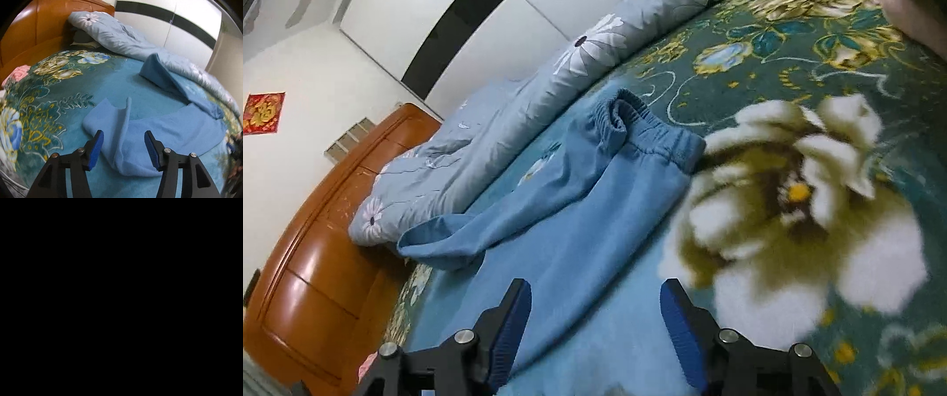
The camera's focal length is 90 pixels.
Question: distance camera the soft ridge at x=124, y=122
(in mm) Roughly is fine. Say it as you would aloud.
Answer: one hundred eighty-two millimetres

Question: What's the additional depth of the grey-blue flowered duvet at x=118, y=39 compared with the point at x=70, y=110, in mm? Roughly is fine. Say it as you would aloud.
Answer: two hundred eighty-one millimetres

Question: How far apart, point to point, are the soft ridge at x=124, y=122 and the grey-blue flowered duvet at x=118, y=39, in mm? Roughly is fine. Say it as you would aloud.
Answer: five hundred thirty-five millimetres

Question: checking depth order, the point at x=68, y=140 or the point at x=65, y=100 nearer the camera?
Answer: the point at x=68, y=140

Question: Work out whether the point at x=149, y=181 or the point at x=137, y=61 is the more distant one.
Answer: the point at x=137, y=61

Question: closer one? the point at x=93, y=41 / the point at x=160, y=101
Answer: the point at x=160, y=101

